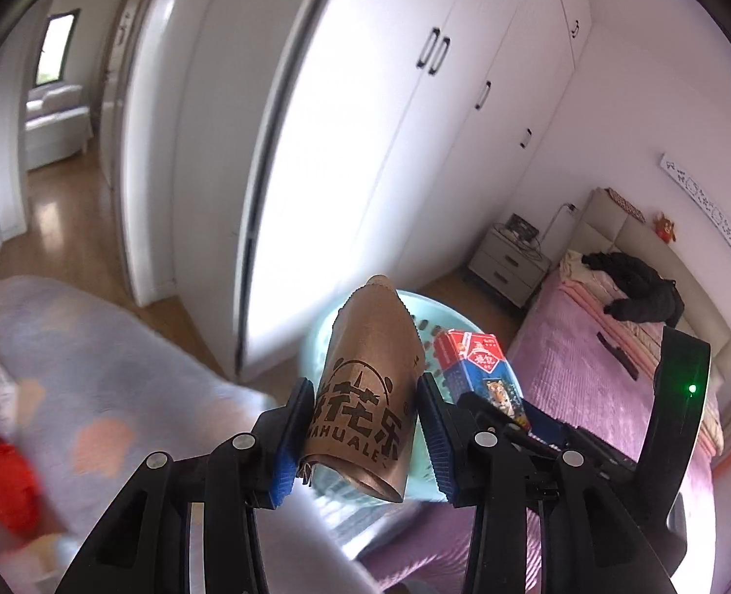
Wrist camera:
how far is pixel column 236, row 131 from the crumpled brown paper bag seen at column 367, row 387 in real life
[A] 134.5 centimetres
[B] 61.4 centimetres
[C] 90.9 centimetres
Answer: B
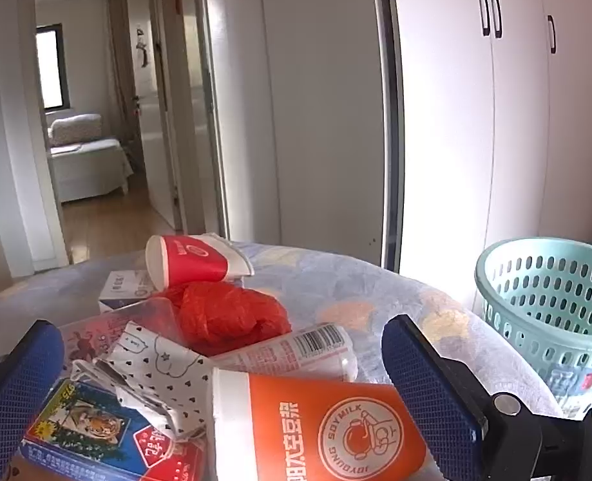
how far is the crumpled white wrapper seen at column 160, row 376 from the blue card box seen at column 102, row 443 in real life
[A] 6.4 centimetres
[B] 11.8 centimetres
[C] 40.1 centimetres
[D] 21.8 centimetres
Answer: A
